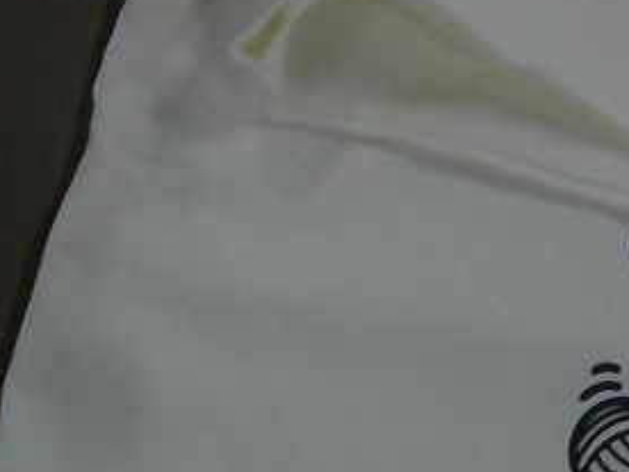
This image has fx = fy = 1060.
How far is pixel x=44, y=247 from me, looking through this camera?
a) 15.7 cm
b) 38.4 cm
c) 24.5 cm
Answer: c
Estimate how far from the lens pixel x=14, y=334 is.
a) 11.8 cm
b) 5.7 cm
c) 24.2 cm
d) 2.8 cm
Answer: c
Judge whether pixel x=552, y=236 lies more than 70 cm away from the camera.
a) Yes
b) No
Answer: b
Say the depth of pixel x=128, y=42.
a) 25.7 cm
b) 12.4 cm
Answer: a
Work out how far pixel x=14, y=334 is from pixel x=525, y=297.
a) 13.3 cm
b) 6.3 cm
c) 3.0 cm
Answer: a
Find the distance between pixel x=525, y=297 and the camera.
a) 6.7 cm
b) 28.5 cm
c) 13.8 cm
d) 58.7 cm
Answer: b
